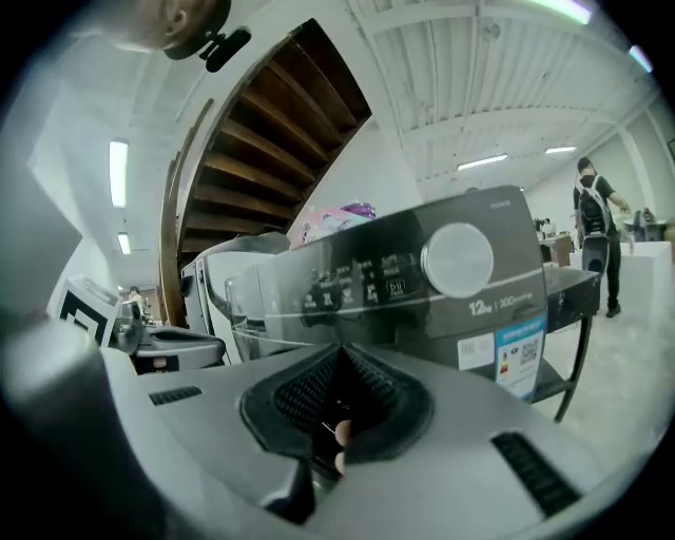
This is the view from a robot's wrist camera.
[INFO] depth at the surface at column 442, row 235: 130 millimetres
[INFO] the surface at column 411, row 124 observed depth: 1689 millimetres
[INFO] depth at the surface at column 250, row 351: 297 millimetres
